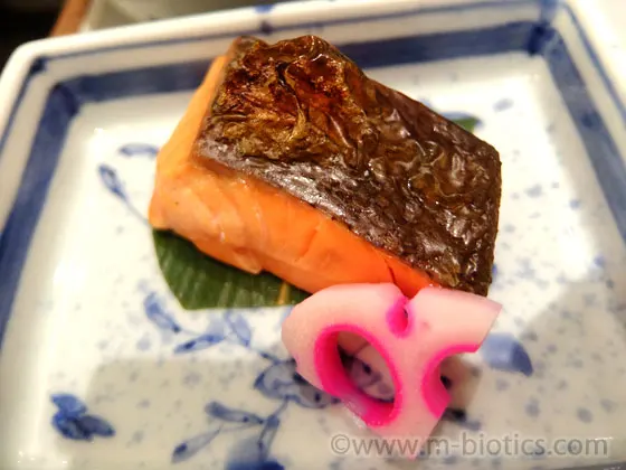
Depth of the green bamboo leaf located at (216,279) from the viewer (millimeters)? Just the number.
210
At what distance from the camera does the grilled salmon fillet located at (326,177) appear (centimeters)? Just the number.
19
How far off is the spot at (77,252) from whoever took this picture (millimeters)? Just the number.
220
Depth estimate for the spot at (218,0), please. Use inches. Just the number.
10
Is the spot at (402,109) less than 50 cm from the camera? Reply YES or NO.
YES
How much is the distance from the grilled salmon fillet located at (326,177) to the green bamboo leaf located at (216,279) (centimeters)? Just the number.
4
